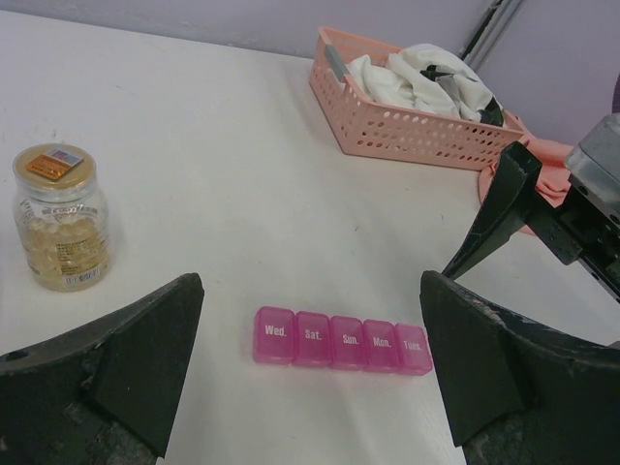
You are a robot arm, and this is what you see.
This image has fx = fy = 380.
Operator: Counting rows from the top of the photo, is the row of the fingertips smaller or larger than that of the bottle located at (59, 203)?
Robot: The row number is larger for the fingertips.
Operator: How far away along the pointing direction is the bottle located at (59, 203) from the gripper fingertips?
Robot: Something like 69 millimeters.
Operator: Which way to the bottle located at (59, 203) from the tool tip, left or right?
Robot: Left, I think.
